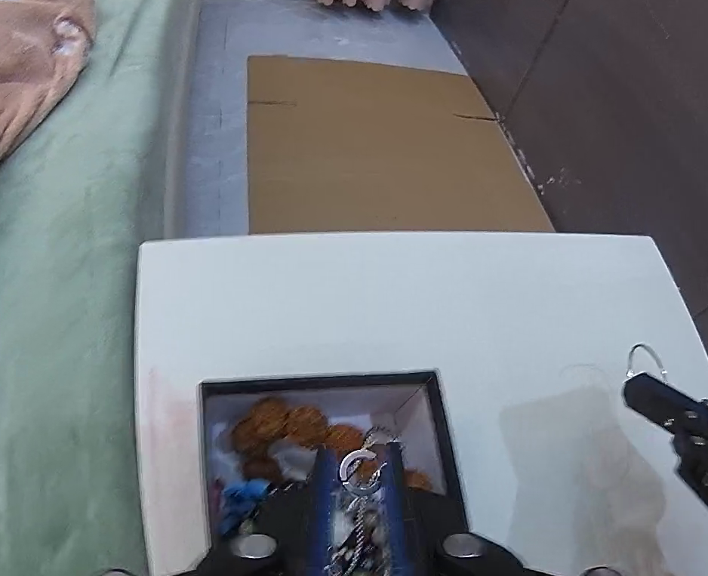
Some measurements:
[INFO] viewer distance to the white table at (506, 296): 313 mm.
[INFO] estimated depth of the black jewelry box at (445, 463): 186 mm.
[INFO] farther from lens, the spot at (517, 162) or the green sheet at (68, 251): The spot at (517, 162).
